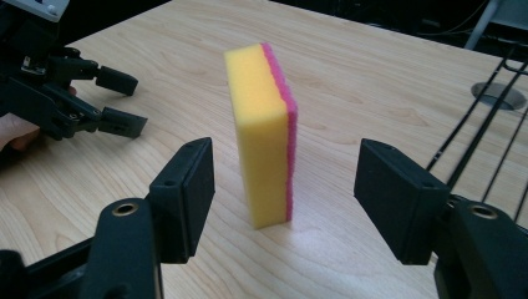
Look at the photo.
How wide is the sponge at (262,133), so I know how far to open the claw (cm)?
roughly 2.9cm

What's the span of the sponge at (262,133) along its longest direction (cm)?
roughly 12.2cm

